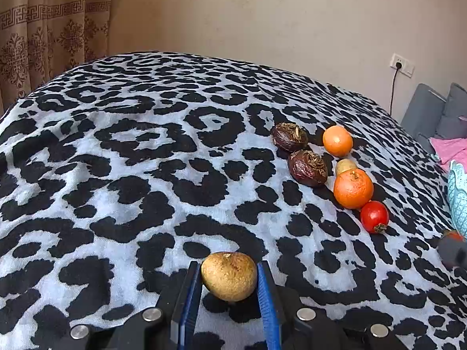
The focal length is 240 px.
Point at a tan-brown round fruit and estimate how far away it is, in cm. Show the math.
Location: (229, 276)
Opposite edges: (229, 252), (229, 303)
Apparent size = 303 - 252 = 51 px
Actual size ≈ 2.5 cm
Depth = focal length · actual size / apparent size = 240 · 2.5 / 51 = 11.8 cm
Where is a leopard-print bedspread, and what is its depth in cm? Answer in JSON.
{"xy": [93, 190], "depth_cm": 16.5}
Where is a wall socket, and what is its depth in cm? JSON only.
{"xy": [406, 64], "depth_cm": 92.5}
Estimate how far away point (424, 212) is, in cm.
24.0
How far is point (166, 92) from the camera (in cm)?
29.3
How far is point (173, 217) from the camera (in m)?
0.165
